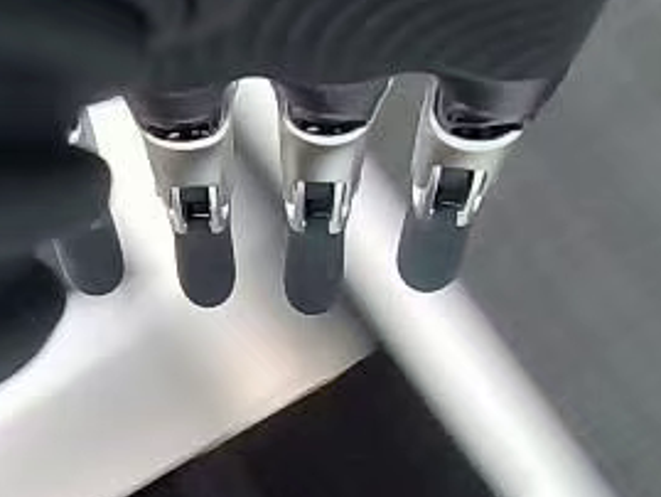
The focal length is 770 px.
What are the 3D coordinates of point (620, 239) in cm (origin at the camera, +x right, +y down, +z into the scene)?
(21.2, -0.2, 61.2)

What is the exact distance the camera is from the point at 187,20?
73 millimetres

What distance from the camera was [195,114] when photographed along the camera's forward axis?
0.134 m

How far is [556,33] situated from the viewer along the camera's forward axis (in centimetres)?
9.7

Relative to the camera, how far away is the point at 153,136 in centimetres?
14.5

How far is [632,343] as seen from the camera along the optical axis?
2.008 feet

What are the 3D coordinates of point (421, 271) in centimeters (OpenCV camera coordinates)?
(2.0, 0.6, 17.7)

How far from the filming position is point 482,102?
0.388 feet

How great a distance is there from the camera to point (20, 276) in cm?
6.0

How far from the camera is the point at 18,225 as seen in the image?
5.6cm

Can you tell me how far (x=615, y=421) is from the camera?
61.6 cm

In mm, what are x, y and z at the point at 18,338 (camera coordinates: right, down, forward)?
(-25, 7, 59)
